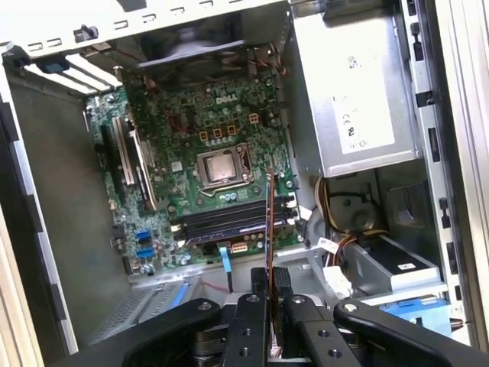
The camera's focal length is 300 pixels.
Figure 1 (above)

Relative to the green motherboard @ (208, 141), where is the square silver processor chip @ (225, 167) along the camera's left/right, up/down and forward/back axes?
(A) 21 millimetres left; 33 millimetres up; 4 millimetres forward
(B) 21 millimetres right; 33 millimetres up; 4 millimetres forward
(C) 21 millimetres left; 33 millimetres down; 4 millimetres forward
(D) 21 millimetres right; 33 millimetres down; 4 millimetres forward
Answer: (D) 21 millimetres right; 33 millimetres down; 4 millimetres forward
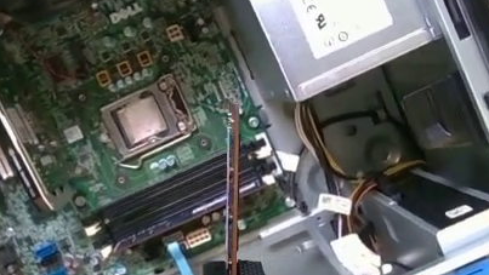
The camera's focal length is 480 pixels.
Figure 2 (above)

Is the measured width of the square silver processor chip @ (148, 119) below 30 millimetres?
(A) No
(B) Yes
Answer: (A) No
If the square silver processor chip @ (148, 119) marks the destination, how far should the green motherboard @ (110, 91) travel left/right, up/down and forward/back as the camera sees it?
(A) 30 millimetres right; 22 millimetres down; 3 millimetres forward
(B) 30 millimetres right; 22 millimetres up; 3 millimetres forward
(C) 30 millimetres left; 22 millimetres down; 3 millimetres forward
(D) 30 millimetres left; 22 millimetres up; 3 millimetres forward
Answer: (A) 30 millimetres right; 22 millimetres down; 3 millimetres forward
